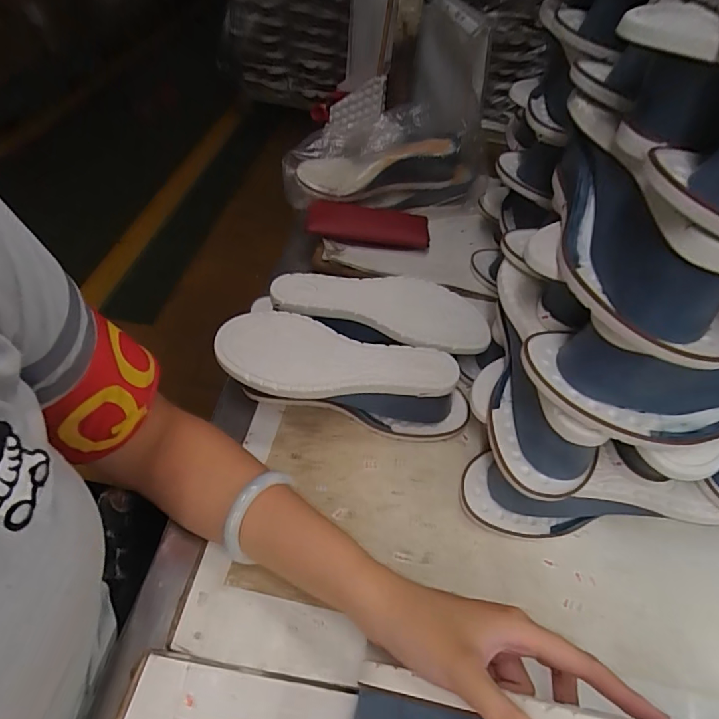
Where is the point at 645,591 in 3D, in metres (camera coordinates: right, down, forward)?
(0.240, 0.195, 0.382)

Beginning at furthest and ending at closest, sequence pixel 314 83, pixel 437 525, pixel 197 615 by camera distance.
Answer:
pixel 314 83
pixel 437 525
pixel 197 615

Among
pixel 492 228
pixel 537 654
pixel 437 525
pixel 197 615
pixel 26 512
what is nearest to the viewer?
pixel 26 512

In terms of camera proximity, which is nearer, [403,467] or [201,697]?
[201,697]

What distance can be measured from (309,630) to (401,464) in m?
0.161

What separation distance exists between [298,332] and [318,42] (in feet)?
7.371

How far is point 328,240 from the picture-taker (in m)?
0.601

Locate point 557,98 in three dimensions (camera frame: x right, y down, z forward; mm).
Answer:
(196, -260, 451)

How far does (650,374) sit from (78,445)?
1.283 feet

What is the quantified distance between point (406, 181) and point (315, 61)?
6.568 feet

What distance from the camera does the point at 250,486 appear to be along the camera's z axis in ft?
1.178

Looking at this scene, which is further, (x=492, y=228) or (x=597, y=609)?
(x=492, y=228)

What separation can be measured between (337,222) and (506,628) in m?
0.508

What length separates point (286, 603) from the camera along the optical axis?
358 mm

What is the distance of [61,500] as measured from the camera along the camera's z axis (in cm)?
23.6

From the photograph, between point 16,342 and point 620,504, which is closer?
point 16,342

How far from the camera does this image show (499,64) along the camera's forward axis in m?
1.952

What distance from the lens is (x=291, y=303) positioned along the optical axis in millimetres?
471

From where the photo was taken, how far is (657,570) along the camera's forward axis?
39.1 cm

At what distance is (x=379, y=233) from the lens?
2.027 feet

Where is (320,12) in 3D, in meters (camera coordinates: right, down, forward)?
(-0.177, -1.585, 2.075)

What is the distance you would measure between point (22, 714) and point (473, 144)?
679 millimetres

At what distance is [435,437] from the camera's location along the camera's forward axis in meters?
0.455
